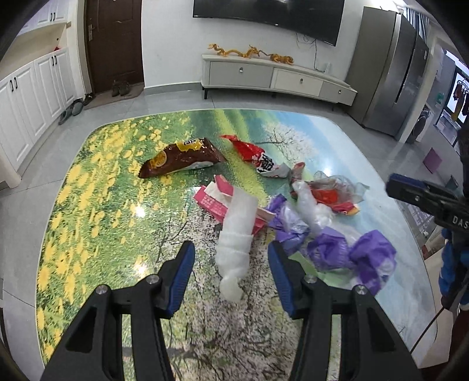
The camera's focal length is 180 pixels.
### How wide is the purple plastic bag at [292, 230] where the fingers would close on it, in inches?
Approximately 1.1 in.

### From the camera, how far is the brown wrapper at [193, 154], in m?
Approximately 0.211 m.

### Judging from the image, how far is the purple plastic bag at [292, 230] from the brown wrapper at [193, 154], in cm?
Approximately 14.3 cm.

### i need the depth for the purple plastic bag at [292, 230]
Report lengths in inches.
Approximately 6.1 in.

